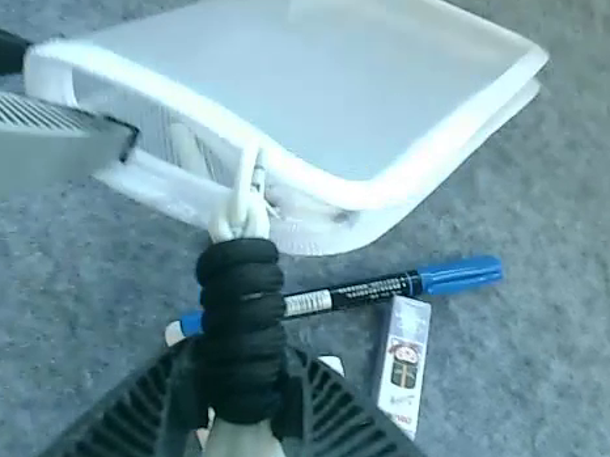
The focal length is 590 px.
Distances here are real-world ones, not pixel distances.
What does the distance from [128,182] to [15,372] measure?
0.103 metres

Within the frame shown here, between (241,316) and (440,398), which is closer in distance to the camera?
(241,316)

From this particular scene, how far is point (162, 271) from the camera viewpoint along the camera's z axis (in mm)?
255

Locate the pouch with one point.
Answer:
(327, 73)

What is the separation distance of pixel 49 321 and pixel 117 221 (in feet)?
0.173

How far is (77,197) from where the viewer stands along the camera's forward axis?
267 mm

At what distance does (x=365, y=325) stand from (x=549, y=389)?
8.0 cm

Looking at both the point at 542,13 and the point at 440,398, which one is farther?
the point at 542,13

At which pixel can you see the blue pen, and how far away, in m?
(364, 287), 0.247 m

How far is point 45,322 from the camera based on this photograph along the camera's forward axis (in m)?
0.238

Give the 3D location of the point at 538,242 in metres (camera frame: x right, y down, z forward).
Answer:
(0.110, 0.007, 0.285)

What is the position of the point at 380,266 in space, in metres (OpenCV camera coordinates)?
(0.034, 0.017, 0.269)

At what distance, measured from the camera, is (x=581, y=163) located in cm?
31.1

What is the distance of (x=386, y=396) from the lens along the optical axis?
22.5 centimetres

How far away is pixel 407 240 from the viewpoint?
277 millimetres

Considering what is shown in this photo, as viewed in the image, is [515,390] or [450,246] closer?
[515,390]

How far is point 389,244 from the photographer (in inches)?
10.84

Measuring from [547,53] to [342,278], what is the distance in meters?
0.191

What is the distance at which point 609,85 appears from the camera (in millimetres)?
340

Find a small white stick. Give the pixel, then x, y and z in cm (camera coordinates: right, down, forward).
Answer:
[402, 373], at (3.8, 5.7, 23.1)
